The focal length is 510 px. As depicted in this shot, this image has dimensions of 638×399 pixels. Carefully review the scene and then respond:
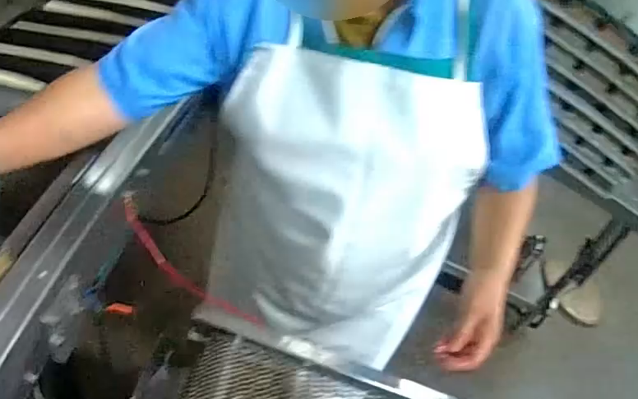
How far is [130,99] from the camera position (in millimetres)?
586

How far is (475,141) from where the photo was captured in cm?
64.3

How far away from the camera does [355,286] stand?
0.757m

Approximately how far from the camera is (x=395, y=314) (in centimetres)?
89.4

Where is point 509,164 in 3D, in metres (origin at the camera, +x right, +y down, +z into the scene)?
(0.269, -0.058, 0.679)

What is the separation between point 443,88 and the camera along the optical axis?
0.581m

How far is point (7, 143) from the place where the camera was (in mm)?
538

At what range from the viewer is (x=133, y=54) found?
0.581 meters

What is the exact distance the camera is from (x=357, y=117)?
0.590m

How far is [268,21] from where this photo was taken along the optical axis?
584 mm
